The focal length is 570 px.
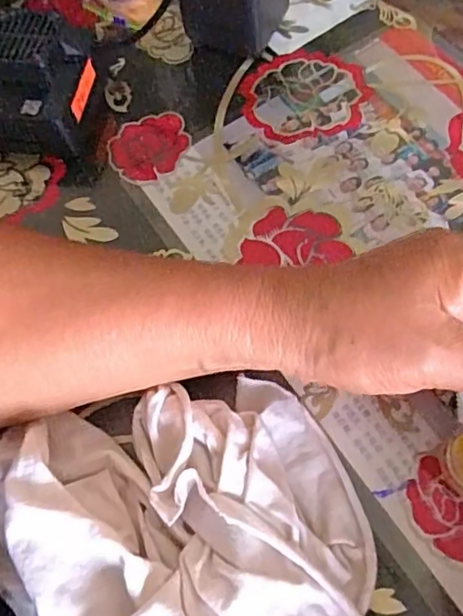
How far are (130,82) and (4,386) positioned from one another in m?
0.21

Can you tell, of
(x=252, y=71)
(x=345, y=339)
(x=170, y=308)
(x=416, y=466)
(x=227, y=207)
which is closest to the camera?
(x=345, y=339)

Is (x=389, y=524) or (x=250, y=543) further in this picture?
(x=389, y=524)

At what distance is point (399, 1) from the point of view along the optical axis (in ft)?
1.16

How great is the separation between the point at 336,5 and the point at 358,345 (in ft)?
0.89

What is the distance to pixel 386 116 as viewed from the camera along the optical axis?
32.2 centimetres

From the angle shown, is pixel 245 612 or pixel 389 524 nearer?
pixel 245 612

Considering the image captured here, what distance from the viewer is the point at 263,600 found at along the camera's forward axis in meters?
0.21

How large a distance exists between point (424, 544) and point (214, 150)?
227 millimetres

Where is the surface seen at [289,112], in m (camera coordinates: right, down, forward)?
(0.035, -0.117, 0.332)

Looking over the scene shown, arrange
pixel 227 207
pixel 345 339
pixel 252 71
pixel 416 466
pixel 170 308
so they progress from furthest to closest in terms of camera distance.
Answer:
pixel 252 71, pixel 227 207, pixel 416 466, pixel 170 308, pixel 345 339

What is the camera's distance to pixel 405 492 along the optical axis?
24.4 centimetres

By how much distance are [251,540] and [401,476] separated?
0.07 m

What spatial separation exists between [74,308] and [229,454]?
84 mm

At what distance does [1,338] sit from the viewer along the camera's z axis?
22.6 cm

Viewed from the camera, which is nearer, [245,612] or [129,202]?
[245,612]

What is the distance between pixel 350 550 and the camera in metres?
0.23

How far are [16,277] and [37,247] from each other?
0.054 feet

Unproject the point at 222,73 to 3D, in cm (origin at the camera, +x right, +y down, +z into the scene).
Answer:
(-0.5, -14.7, 34.9)

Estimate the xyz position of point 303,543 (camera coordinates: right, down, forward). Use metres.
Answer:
(0.028, 0.090, 0.221)

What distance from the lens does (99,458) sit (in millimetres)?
251

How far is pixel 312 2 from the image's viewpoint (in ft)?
1.19

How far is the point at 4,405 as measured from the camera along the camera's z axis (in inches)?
9.41
